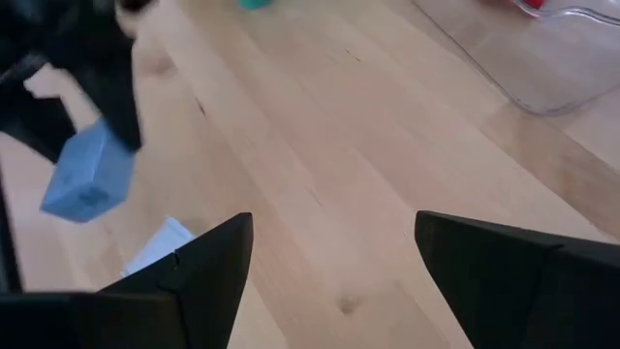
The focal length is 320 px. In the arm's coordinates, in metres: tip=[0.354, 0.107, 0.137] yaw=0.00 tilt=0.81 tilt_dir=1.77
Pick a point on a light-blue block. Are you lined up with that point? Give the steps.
Light-blue block: at (93, 173)
Going straight down, the gripper lands at: (362, 276)
Offset right in the image ≈ -0.159 m
Offset up in the image ≈ 0.053 m
Image right, in the arm's axes = (cos(yaw), sin(yaw)) = (cos(0.00), sin(0.00)) = (1.000, 0.000)
Image up, in the arm's axes = (-sin(yaw), cos(yaw)) = (0.000, 1.000)
Move = offset right · image right + offset up · image up = -0.159 · (1.000, 0.000) + 0.053 · (0.000, 1.000) = (-0.159, 0.053) m
Goal = tip + move = (0.354, 0.107) + (-0.159, 0.053) = (0.195, 0.160) m
Distance to move = √((-0.159)² + 0.053²) = 0.168 m
Lined up (within 0.02 m)? 0.168 ≥ 0.02, so no
